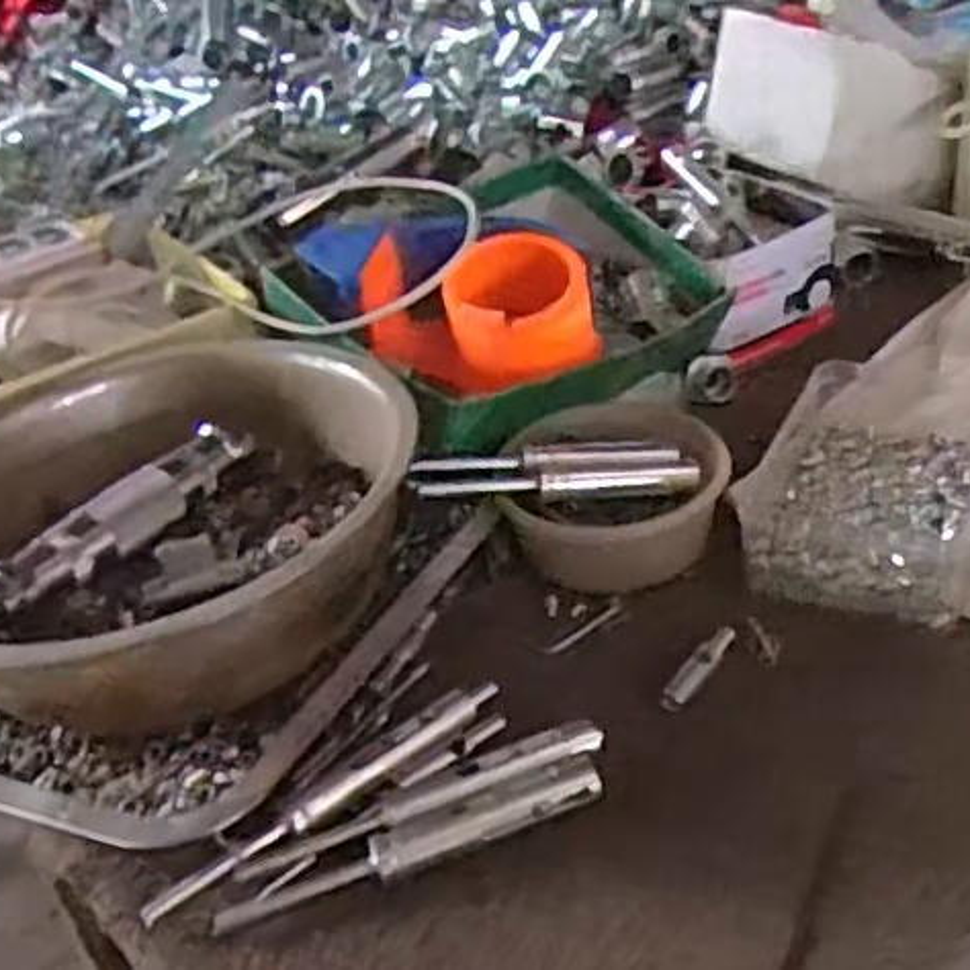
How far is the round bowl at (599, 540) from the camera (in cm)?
58.1
